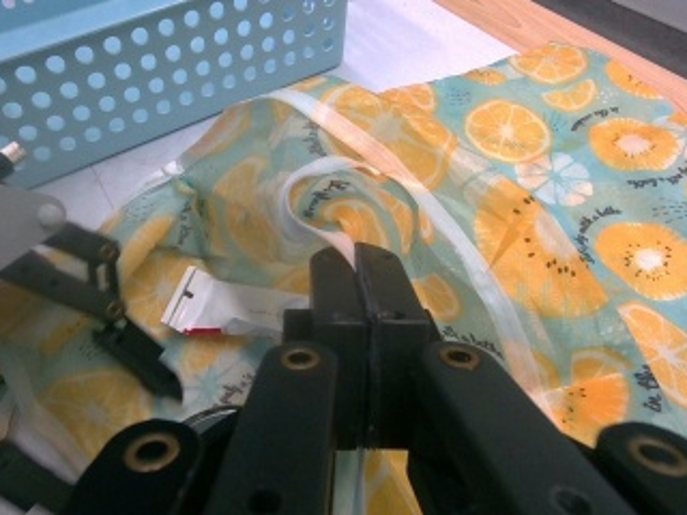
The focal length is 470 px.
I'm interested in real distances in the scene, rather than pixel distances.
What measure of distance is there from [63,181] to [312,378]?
10.69 inches

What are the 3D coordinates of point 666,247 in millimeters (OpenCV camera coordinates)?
(161, -5, 245)

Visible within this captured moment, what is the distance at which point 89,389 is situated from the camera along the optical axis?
197 millimetres

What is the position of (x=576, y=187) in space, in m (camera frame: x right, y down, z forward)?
(0.128, -0.039, 0.268)

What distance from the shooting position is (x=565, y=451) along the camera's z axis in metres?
0.054

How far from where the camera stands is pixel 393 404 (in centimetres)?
7.9

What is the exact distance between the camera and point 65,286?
0.161 metres

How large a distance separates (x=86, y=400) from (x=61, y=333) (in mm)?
34

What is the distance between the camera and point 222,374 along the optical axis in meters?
0.204

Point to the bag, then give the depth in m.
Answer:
(608, 162), 0.277 m

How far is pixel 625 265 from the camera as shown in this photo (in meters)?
0.240

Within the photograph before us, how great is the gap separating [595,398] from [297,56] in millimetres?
257

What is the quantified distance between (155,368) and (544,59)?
31.1 cm

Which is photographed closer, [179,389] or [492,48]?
[179,389]

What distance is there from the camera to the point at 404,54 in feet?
1.135

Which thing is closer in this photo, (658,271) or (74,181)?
(658,271)

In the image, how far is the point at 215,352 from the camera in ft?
0.688

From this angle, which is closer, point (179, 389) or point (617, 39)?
point (179, 389)
